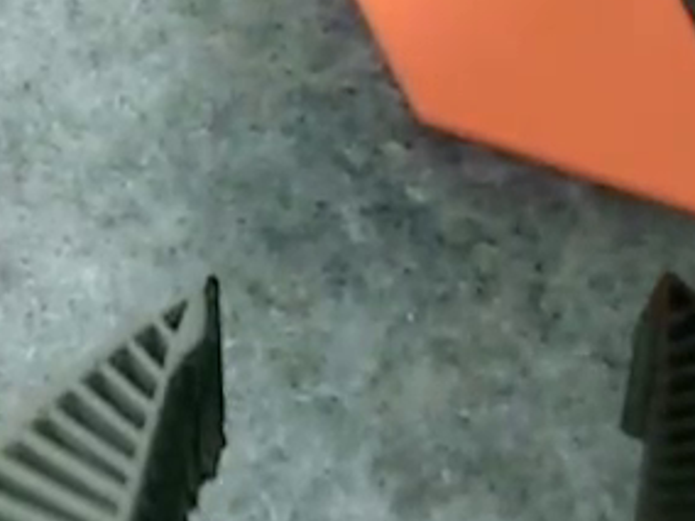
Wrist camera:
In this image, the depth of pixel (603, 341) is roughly 0.147 m.
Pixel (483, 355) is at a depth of 0.147 m.
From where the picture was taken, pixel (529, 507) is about 0.150 m away.
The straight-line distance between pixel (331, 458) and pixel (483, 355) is 0.024 m.
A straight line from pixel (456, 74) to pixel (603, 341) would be 0.041 m long.
